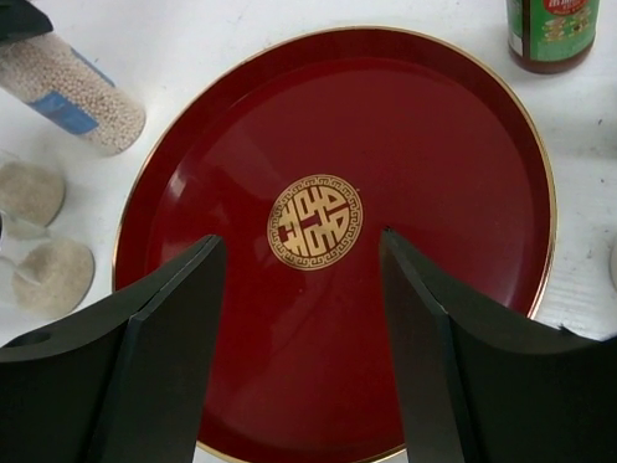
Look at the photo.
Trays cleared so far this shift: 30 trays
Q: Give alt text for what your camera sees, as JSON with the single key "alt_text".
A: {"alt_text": "A robot's dark gripper over a round red tray with a gold rim on a white surface, with containers around it."}
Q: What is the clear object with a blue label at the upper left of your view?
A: a clear container of small pale pellets
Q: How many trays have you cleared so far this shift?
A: 30 trays
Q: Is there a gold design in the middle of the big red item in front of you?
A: Yes, there is a round gold design near its middle.
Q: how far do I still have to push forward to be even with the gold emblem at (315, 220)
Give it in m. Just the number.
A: 0.114
